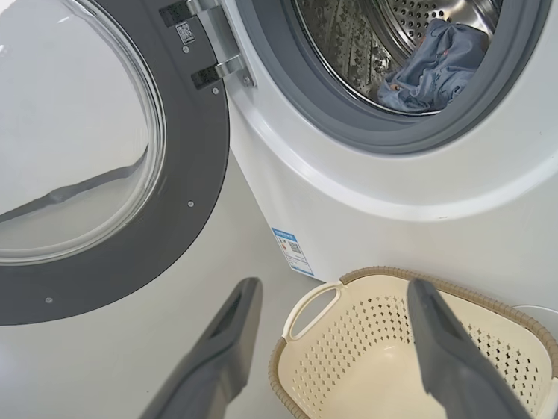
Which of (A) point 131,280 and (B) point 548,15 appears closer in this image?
(B) point 548,15

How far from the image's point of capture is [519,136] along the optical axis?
0.912 feet

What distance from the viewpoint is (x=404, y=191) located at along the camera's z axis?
0.404 meters

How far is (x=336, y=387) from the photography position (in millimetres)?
477

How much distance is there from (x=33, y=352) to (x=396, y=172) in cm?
88.3

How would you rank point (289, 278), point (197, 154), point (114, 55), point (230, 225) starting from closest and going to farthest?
1. point (114, 55)
2. point (197, 154)
3. point (289, 278)
4. point (230, 225)

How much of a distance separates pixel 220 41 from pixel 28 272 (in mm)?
361

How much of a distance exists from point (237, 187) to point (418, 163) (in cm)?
82.2

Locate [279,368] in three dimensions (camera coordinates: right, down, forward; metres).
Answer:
(0.001, 0.184, 0.417)

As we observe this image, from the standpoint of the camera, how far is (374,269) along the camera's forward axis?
0.469m

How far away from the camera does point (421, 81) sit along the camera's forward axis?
1.353ft

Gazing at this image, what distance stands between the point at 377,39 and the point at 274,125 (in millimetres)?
249

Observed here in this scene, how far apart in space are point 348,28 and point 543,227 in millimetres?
431

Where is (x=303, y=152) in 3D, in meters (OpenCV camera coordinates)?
(0.035, -0.076, 0.496)

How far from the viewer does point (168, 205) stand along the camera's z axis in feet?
1.659

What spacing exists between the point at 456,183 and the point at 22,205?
0.464 m

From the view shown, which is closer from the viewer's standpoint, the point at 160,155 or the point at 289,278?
the point at 160,155

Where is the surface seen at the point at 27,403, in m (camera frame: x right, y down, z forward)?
(-0.478, 0.370, 0.719)

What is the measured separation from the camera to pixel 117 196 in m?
0.472

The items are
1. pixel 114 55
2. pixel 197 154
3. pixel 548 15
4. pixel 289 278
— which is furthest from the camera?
pixel 289 278

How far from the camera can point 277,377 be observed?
410 millimetres

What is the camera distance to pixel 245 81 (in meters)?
0.492

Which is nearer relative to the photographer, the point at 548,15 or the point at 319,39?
the point at 548,15
